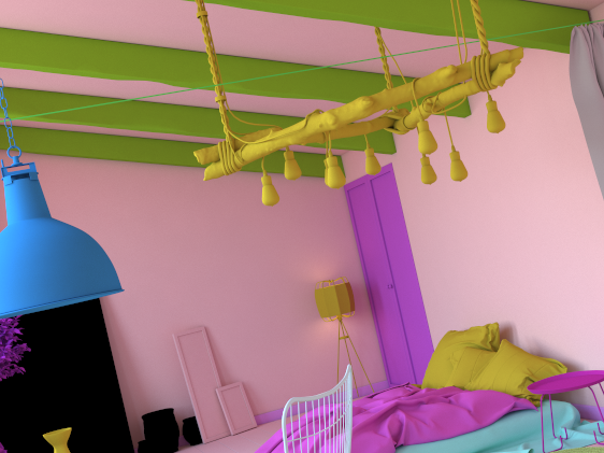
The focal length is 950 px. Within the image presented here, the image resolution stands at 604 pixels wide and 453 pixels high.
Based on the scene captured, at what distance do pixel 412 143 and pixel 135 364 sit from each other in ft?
13.3

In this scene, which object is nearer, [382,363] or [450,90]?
[450,90]

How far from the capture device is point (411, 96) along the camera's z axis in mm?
4972

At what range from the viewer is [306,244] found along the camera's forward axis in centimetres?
1163

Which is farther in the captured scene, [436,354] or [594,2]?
[436,354]

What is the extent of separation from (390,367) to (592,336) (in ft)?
15.3

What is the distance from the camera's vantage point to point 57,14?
697 cm

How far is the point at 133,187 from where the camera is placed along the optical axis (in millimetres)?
11144

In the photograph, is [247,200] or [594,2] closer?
[594,2]

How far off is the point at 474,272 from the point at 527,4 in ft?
10.5

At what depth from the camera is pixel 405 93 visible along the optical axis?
497cm

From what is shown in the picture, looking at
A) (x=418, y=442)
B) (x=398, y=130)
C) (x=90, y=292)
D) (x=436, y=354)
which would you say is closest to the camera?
(x=90, y=292)

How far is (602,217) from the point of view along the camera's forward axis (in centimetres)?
672

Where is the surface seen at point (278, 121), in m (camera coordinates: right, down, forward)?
(-0.23, -1.07, 9.74)

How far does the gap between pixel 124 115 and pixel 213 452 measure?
3584 mm

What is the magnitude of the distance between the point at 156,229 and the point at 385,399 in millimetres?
4253

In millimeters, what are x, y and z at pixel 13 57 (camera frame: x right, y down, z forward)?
(-2162, -1267, 7321)

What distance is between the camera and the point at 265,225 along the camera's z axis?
11.5 meters

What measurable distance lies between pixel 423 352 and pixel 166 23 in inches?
198

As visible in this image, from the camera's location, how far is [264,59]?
25.8 ft

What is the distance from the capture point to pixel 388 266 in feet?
35.8

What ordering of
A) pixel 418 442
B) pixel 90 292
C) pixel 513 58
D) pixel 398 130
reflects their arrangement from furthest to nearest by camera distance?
pixel 418 442
pixel 398 130
pixel 513 58
pixel 90 292

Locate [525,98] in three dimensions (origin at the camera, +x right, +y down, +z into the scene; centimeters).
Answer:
(175, -100, 741)
